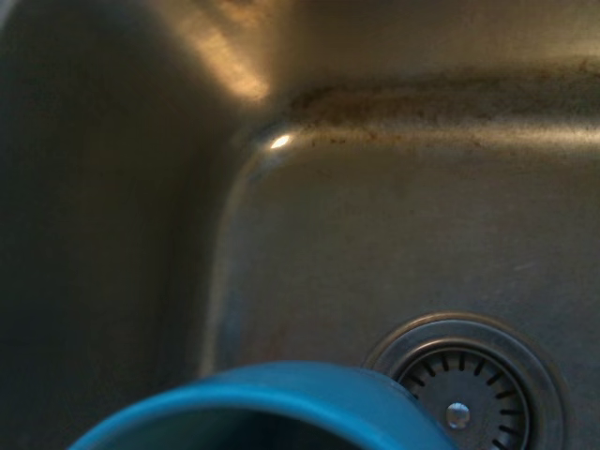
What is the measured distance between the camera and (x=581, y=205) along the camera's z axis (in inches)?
8.32

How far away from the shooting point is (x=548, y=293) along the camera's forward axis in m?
0.208

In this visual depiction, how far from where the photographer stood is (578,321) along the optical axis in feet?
0.670

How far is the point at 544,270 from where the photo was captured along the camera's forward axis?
0.693 feet
